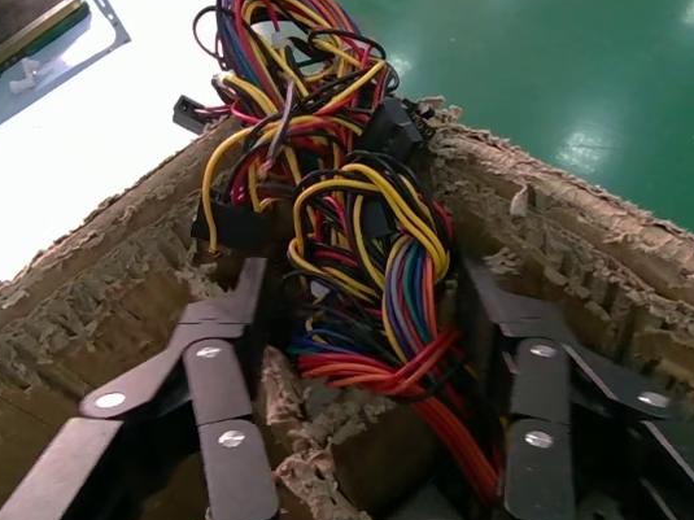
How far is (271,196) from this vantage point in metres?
0.186

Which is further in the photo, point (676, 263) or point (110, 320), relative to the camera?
point (110, 320)

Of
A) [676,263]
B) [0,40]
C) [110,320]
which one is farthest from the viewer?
[0,40]

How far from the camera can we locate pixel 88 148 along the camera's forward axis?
70.0 cm

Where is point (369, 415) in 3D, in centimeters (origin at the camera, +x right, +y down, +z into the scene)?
(0.7, 4.7, 17.2)

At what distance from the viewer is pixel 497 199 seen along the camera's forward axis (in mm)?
173

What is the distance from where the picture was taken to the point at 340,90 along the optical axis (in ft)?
0.611

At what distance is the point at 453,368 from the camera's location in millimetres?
169

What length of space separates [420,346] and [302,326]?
40 millimetres

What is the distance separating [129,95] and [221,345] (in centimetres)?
72.1

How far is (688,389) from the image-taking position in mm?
158

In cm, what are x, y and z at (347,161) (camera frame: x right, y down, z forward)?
(0.0, -3.1, 18.1)

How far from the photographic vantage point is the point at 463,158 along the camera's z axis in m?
0.176

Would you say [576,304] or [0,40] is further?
[0,40]

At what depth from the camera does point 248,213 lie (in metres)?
0.183

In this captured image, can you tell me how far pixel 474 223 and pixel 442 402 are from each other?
2.26 inches

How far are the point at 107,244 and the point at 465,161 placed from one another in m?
0.123

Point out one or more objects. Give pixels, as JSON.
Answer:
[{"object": "power supply", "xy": [422, 498]}]
